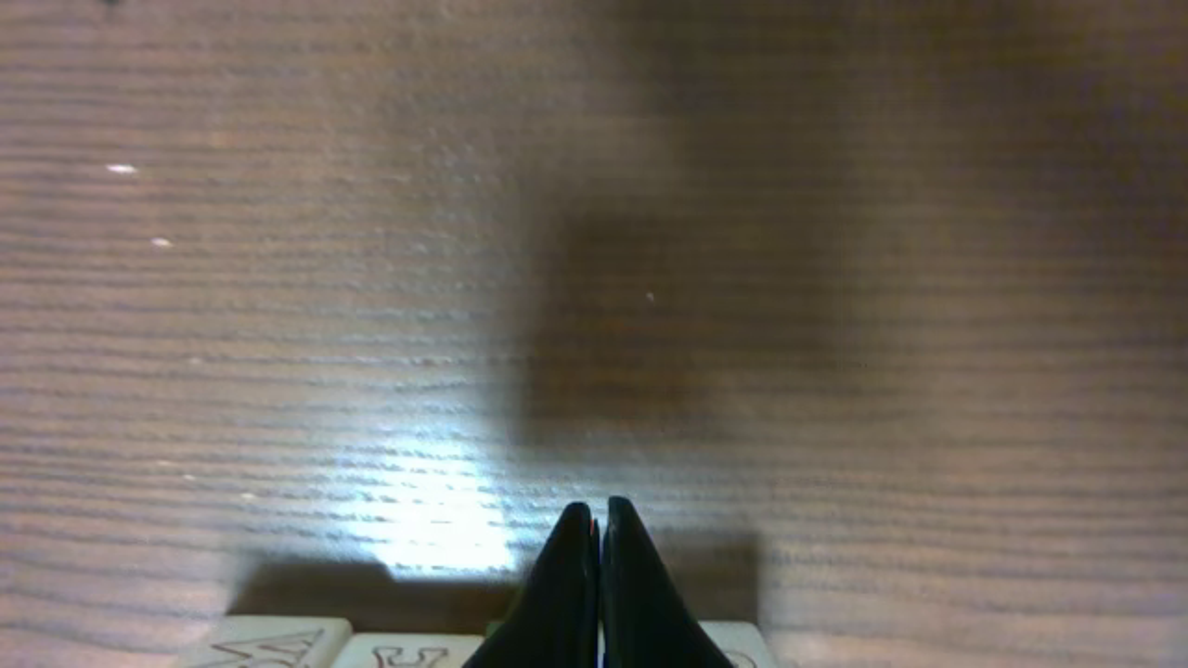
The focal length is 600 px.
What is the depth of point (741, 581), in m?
0.13
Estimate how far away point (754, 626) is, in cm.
13.2
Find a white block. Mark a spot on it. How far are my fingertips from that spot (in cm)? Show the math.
Where the fingertips would meet: at (587, 552), depth ≈ 9.5 cm
White block: at (279, 631), depth ≈ 13.2 cm
Forward = object depth - fingertip depth = 13.2 - 9.5 = 3.7 cm
Right of the fingertips ≈ -6.8 cm
Down from the fingertips ≈ 3.2 cm
Distance = √(forward² + right² + down²) = √(3.7² + (-6.8)² + 3.2²) = 8.4 cm
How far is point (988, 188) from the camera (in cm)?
12.7
